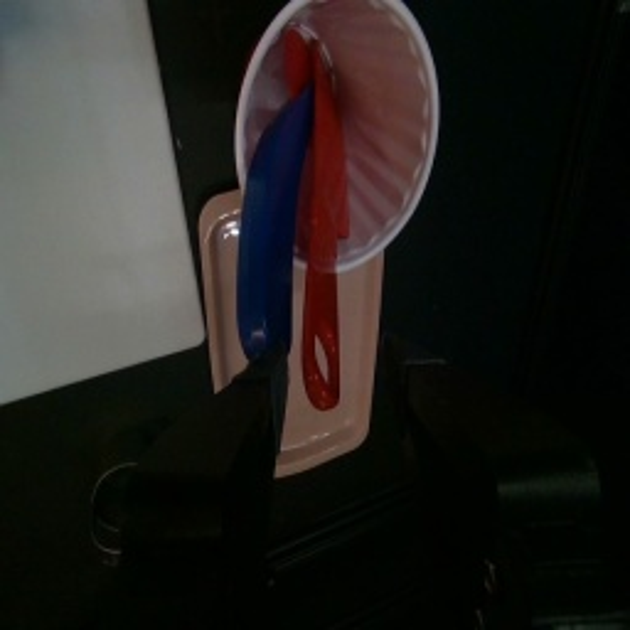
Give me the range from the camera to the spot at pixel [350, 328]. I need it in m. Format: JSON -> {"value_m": 0.342}
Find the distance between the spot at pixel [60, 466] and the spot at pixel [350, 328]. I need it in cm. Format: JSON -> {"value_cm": 24.3}
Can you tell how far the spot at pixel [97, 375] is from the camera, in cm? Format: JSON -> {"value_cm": 27.5}
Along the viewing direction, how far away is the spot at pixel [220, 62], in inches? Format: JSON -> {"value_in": 9.2}
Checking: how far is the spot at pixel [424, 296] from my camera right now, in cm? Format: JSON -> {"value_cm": 38.0}
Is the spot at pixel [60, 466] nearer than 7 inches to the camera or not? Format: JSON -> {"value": false}
